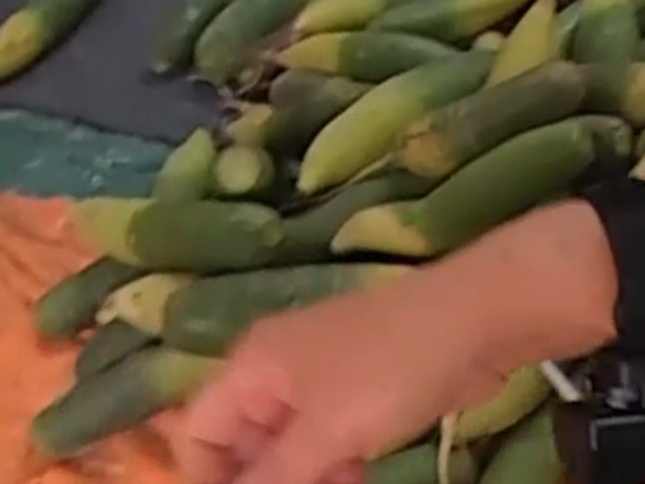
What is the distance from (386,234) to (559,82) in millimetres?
187

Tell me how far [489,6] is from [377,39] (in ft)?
0.64

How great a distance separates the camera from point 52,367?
994 millimetres

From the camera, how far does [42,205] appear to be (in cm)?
115.5

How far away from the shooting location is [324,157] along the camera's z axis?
953 millimetres

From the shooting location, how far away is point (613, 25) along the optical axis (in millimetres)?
997

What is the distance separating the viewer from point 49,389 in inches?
38.71

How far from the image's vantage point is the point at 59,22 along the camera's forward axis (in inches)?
54.27

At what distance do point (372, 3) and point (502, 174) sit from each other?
430 millimetres

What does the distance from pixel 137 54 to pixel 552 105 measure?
2.187 feet

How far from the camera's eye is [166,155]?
121.4cm

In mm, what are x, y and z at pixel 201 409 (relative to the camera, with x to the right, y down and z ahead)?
(-41, 59, 374)

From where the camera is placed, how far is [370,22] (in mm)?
1173

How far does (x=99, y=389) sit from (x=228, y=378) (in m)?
0.55

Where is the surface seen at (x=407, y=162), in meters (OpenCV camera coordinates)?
(0.073, -0.067, 0.882)

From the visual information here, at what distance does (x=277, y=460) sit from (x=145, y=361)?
21.21 inches

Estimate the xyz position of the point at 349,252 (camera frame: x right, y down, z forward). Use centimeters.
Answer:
(2.4, 0.9, 86.7)

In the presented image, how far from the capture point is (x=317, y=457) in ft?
1.16
